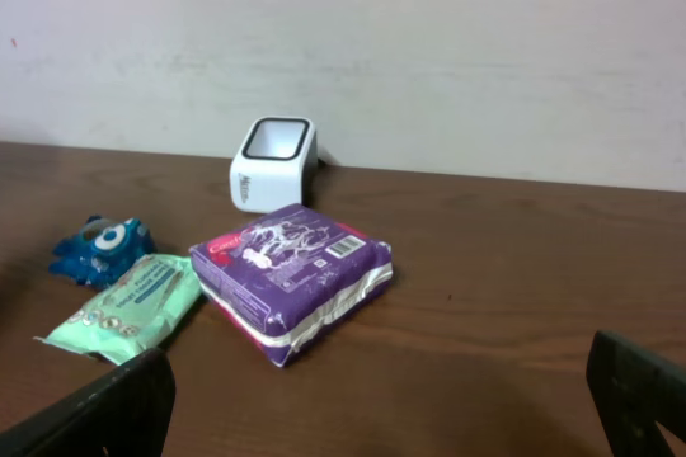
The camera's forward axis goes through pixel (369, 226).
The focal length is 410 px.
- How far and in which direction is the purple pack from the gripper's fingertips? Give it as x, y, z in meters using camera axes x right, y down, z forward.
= (-0.058, -0.004, 0.215)
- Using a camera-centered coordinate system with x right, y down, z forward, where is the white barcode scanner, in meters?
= (-0.109, -0.065, 0.468)
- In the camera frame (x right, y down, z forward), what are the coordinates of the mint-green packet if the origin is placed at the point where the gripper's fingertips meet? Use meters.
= (-0.181, 0.034, 0.211)
